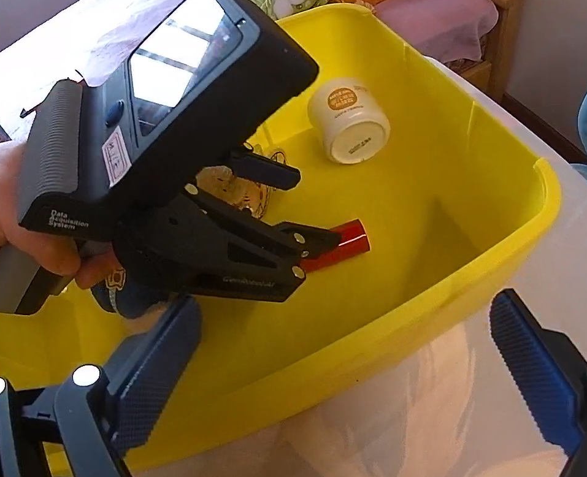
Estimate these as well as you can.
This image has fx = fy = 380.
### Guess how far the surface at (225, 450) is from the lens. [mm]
232 mm

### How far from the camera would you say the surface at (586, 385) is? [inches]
2.4 in

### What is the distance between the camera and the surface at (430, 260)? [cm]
26.1 cm

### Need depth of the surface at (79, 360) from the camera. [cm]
28.0 cm

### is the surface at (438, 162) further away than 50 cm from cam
no

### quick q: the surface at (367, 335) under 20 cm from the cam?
yes

